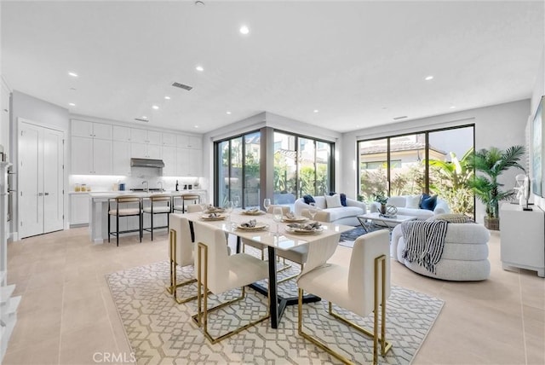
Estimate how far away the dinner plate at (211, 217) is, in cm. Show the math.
Endpoints: (200, 217), (226, 217)
Real size ≈ 28.4 cm
Size in pixels = 226 - 200 = 26 px
Focal length ≈ 250 px
Distance from the camera = focal length × real size / size in pixels = 250 × 28.4 / 26 = 273.1 cm
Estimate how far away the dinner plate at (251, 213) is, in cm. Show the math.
Endpoints: (240, 213), (265, 213)
Real size ≈ 31.0 cm
Size in pixels = 265 - 240 = 25 px
Distance from the camera = focal length × real size / size in pixels = 250 × 31.0 / 25 = 310.0 cm
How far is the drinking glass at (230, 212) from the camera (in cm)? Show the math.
Endpoints: (230, 201), (230, 224)
Real size ≈ 29.6 cm
Size in pixels = 224 - 201 = 23 px
Distance from the camera = focal length × real size / size in pixels = 250 × 29.6 / 23 = 321.7 cm
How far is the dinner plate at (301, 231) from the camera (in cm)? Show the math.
Endpoints: (286, 230), (321, 232)
Real size ≈ 29.5 cm
Size in pixels = √((321 - 286)² + (232 - 230)²) = 35 px
Distance from the camera = focal length × real size / size in pixels = 250 × 29.5 / 35 = 210.7 cm
